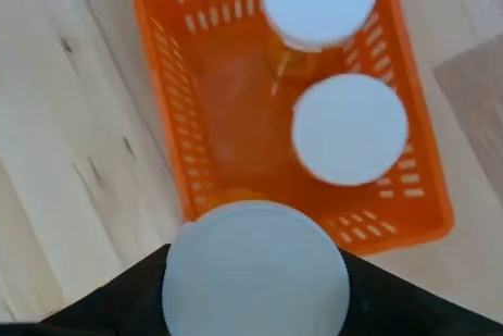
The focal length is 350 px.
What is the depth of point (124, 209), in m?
0.221
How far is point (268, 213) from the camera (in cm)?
8.3
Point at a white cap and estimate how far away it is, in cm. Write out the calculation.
Position in the image: (256, 288)
Endpoints: (164, 277), (346, 307)
Apparent size = √((346 − 164)² + (307 − 277)²) = 184 px
Real size ≈ 4.4 cm
Depth = focal length × real size ÷ apparent size = 350 × 4.4 ÷ 184 = 8.4 cm
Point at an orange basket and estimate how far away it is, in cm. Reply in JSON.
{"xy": [225, 99], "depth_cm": 21.3}
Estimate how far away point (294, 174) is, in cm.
21.0
